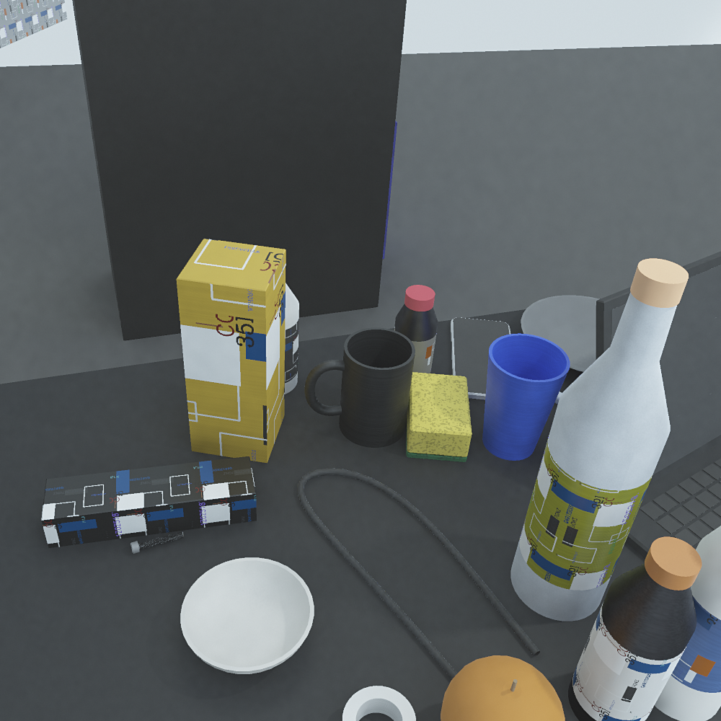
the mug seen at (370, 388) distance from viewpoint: 28.6 in.
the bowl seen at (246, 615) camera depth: 23.8 in.
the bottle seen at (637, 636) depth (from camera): 19.0 in.
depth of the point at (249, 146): 86.2 in.
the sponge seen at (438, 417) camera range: 29.7 in.
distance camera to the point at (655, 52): 219.9 in.
